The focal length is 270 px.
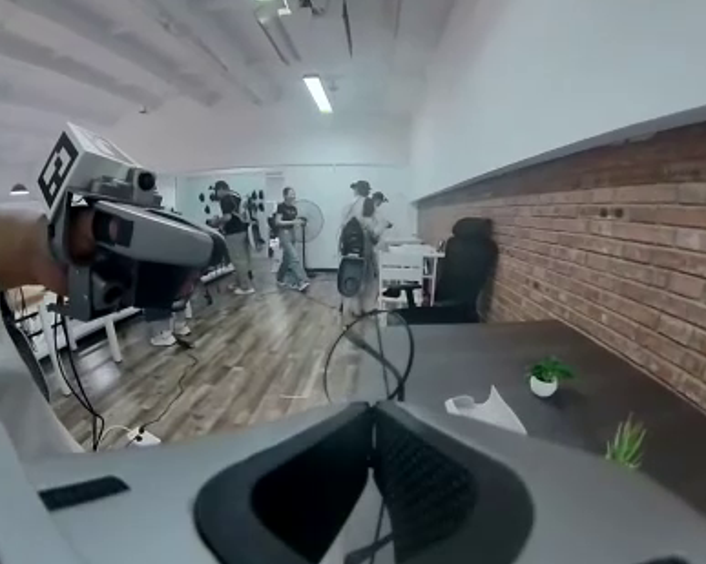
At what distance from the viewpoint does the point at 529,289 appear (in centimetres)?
123.4

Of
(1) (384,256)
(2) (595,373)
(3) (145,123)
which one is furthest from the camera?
(3) (145,123)

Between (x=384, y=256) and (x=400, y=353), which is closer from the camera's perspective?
(x=400, y=353)

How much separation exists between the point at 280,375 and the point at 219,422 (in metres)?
0.61

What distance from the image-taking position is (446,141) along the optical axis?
2335 mm

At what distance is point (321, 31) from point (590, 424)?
131.02 inches

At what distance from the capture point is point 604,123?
1.720 ft

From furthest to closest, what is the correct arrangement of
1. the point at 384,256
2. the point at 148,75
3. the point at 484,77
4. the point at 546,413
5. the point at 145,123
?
the point at 145,123 > the point at 148,75 > the point at 384,256 > the point at 484,77 > the point at 546,413

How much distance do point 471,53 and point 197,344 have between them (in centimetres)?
333.7

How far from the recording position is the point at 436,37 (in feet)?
7.41

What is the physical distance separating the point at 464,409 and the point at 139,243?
23.48 inches

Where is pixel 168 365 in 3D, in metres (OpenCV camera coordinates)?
(-1.539, 0.708, 2.030)

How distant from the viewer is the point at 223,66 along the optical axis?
3296mm

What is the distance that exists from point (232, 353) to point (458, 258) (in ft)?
6.71

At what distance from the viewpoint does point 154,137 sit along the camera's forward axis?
4596mm

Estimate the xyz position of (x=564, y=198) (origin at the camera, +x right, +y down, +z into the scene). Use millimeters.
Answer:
(880, -345, 924)

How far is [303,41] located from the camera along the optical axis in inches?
88.01

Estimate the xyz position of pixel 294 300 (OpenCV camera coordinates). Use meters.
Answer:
(-0.834, 0.262, 3.872)

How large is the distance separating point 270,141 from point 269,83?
41.27 inches

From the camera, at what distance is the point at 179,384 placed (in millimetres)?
1796

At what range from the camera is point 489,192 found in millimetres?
1719

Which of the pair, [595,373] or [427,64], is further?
[427,64]
